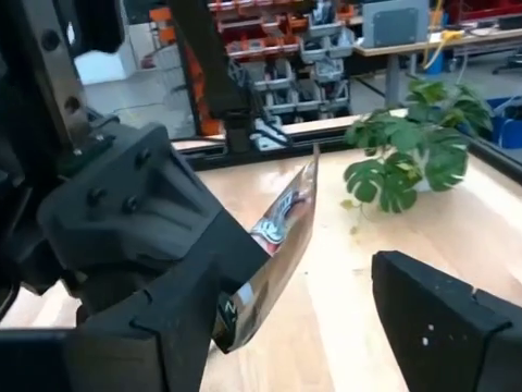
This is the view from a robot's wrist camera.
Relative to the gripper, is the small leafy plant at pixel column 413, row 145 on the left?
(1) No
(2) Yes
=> (1)
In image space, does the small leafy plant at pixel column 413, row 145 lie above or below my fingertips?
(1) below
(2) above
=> (2)
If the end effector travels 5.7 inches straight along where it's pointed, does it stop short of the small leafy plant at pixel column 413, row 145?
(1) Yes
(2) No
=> (1)
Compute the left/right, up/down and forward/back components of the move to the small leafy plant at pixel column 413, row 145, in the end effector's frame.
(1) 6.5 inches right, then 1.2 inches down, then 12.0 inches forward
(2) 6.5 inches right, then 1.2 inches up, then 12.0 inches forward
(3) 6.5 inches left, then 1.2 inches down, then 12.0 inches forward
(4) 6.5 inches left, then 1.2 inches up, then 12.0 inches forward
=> (1)
